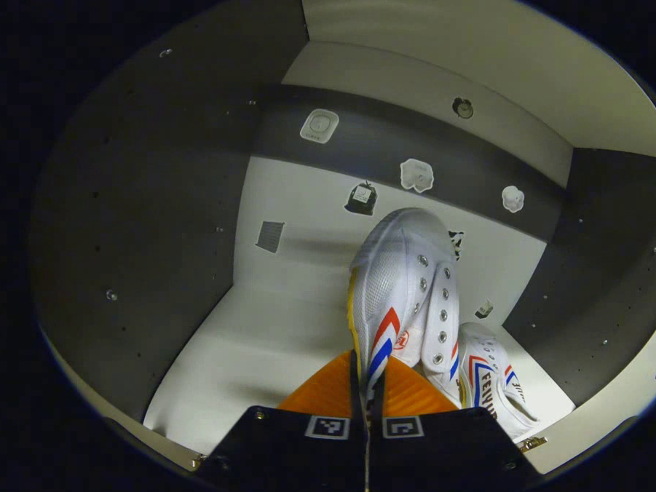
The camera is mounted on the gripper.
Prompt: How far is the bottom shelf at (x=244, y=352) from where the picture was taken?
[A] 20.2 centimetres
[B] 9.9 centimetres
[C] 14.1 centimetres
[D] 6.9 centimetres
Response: A

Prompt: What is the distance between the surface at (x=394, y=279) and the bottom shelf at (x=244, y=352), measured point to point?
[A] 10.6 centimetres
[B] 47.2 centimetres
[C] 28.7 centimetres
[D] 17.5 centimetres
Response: D

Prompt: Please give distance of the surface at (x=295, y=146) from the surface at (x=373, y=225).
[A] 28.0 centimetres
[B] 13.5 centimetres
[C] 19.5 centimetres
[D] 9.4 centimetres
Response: B

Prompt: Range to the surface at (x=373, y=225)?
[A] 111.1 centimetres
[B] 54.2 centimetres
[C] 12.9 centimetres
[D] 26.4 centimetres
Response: D

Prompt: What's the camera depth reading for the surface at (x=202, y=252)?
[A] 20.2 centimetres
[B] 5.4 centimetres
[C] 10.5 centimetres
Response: A

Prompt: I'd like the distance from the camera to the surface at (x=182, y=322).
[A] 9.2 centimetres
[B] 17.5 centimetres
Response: B

